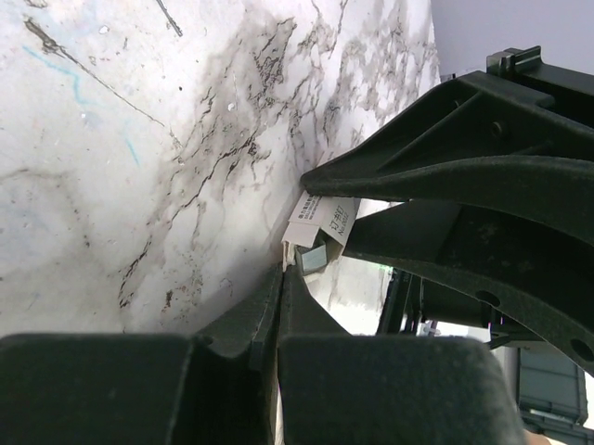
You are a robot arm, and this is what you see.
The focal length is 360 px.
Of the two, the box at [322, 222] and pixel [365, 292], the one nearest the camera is the box at [322, 222].
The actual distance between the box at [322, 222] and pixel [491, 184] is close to 66 mm.
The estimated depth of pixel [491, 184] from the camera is 107 mm.
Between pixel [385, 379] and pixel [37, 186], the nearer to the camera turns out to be pixel [385, 379].
